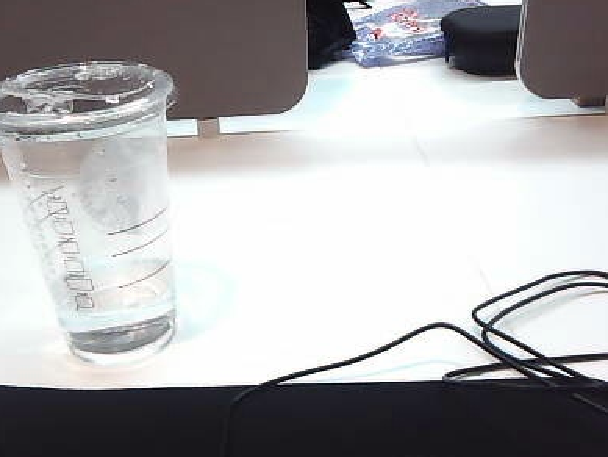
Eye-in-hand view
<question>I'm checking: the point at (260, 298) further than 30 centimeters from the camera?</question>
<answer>Yes.</answer>
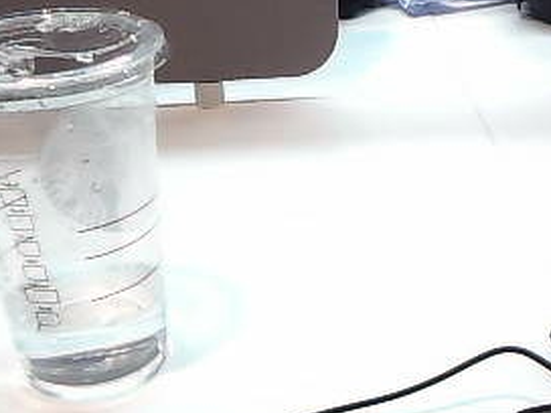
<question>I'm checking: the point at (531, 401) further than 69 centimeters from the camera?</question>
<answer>No.</answer>
